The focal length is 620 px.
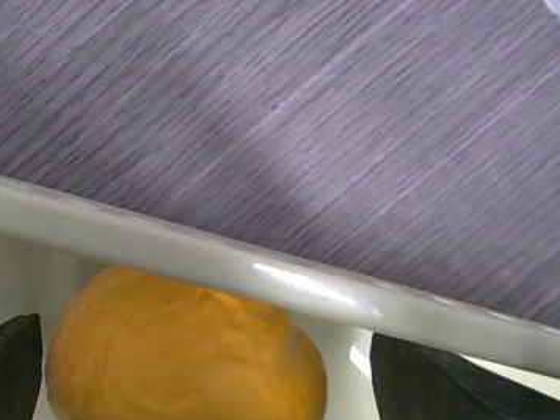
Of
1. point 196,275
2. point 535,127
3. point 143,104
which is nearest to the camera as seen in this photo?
point 196,275

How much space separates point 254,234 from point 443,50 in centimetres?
6.6

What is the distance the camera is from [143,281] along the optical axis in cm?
11.1

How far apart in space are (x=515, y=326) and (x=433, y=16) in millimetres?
102

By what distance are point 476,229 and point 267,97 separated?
0.066 meters

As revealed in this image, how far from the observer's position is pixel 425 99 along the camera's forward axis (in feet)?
0.538

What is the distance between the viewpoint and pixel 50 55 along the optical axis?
0.144m

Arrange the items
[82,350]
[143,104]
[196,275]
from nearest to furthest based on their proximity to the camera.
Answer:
[196,275] → [82,350] → [143,104]

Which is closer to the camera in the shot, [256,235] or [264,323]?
[264,323]

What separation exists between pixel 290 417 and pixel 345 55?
9.0cm

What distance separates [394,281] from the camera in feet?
0.552

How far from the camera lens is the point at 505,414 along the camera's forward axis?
0.294 ft

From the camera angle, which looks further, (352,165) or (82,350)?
(352,165)

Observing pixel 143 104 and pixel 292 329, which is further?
pixel 143 104

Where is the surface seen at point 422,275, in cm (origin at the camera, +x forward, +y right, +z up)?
(17.0, 3.8, -1.8)

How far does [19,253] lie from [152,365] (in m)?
0.059

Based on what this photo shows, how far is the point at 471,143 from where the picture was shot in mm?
168

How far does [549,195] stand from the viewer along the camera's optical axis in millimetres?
175

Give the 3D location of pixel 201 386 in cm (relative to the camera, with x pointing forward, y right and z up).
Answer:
(10.7, -1.4, -3.2)

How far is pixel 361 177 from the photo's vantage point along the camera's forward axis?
16.3 centimetres

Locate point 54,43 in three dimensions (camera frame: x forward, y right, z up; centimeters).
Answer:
(14.3, -5.3, 3.9)

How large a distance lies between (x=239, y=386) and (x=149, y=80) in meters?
0.078

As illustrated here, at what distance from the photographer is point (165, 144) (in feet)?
0.498
